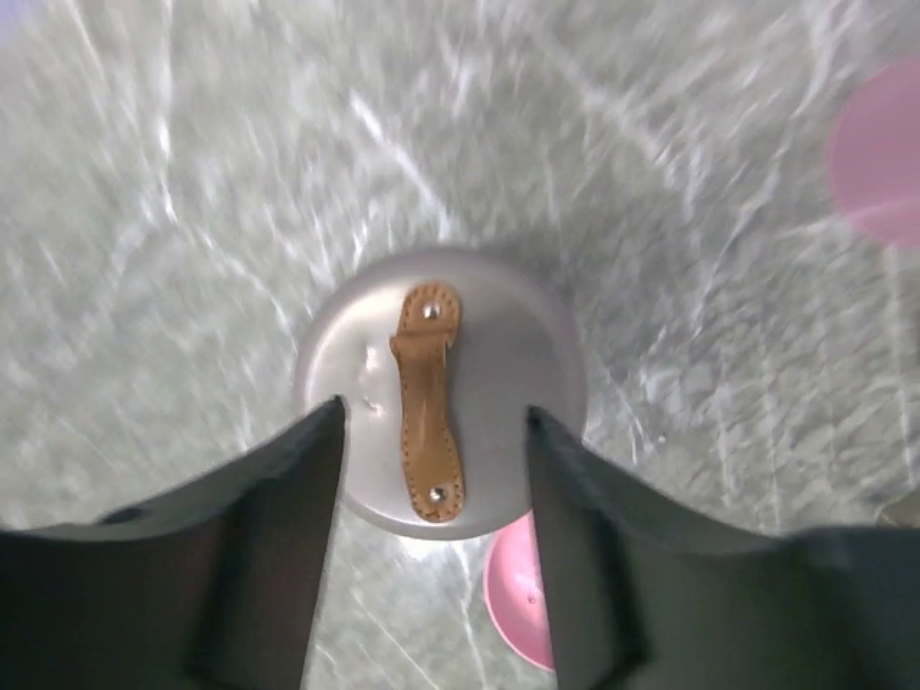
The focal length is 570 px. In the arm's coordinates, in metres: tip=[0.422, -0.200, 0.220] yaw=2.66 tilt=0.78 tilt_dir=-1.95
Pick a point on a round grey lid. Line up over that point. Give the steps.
Round grey lid: pixel (515, 352)
Going straight down, the gripper lands at: (451, 391)
Gap right in the image ≈ 0.021 m
Gap up in the image ≈ 0.012 m
Image right, in the arm's axes = (cos(yaw), sin(yaw)) = (cos(2.66), sin(2.66)) = (-0.886, 0.463)
Image up, in the arm's axes = (-sin(yaw), cos(yaw)) = (-0.463, -0.886)
Move = gap right × image right + gap up × image up = 0.021 × (-0.886, 0.463) + 0.012 × (-0.463, -0.886) = (-0.024, -0.001) m
New position = tip + move = (0.422, -0.200) + (-0.024, -0.001) = (0.398, -0.201) m
Distance to move = √((-0.024)² + (-0.001)²) = 0.024 m
Lined up to begin with (within 0.02 m)? 0.024 ≥ 0.02, so no
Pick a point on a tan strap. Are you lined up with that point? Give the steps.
Tan strap: pixel (429, 319)
Going straight down, the gripper lands at: (451, 391)
Gap right in the image ≈ -0.008 m
Gap up in the image ≈ 0.023 m
Image right, in the arm's axes = (cos(yaw), sin(yaw)) = (cos(2.66), sin(2.66)) = (-0.886, 0.463)
Image up, in the arm's axes = (-sin(yaw), cos(yaw)) = (-0.463, -0.886)
Move = gap right × image right + gap up × image up = -0.008 × (-0.886, 0.463) + 0.023 × (-0.463, -0.886) = (-0.004, -0.024) m
New position = tip + move = (0.422, -0.200) + (-0.004, -0.024) = (0.418, -0.224) m
Distance to move = √((-0.004)² + (-0.024)²) = 0.024 m
Lined up (within 0.02 m)? 0.024 ≥ 0.02, so no
